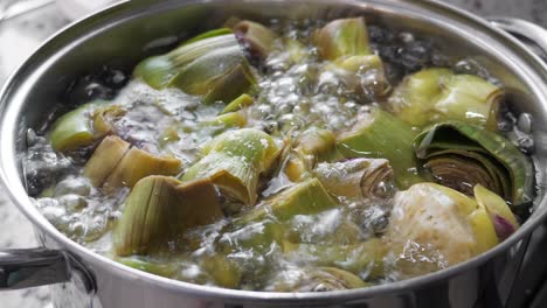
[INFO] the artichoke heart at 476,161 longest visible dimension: 6.0 cm
